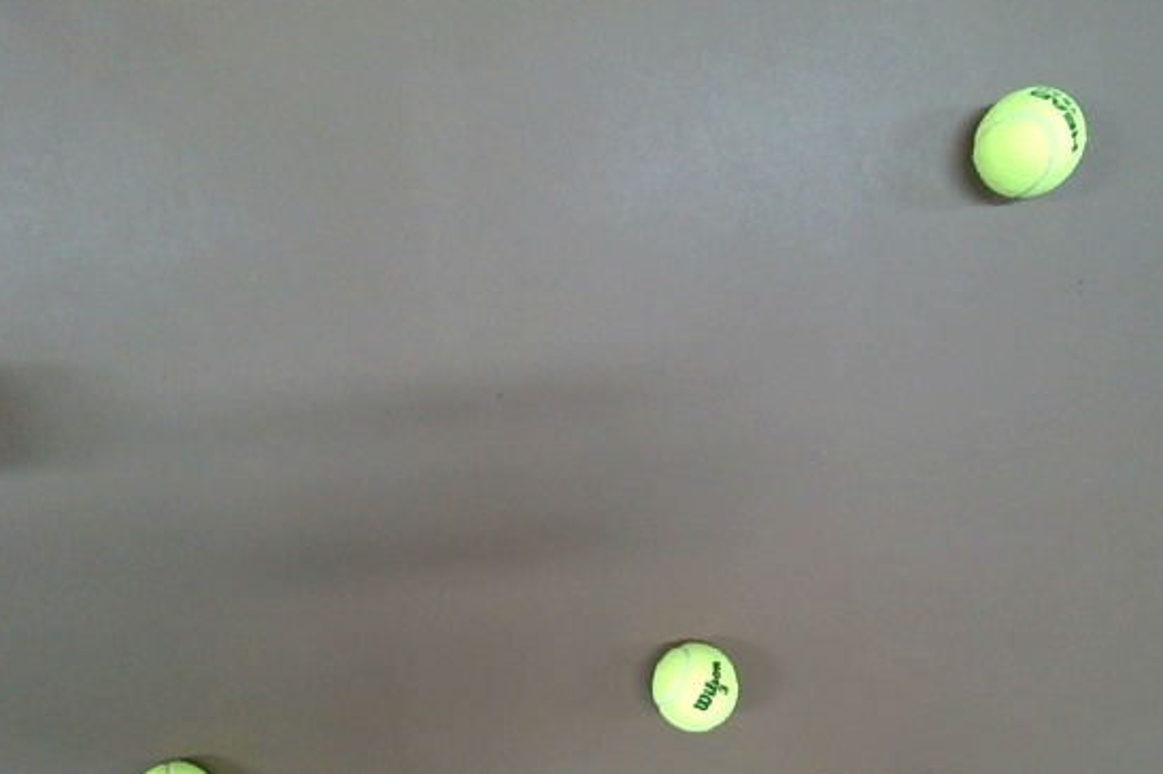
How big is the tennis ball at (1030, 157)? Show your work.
True size ≈ 6.5 cm
Opposite edges: (1030, 88), (1030, 196)
Apparent size = 196 - 88 = 108 px
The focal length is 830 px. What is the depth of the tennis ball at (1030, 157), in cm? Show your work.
Depth = focal length · true size / apparent size = 830 · 6.5 / 108 = 50.0 cm
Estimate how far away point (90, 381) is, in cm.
63.2
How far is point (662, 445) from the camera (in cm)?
63.8
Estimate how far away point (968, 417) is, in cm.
62.6
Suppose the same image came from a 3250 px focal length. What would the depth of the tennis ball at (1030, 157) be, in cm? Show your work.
Depth = focal length · true size / apparent size = 3250 · 6.5 / 108 = 195.6 cm
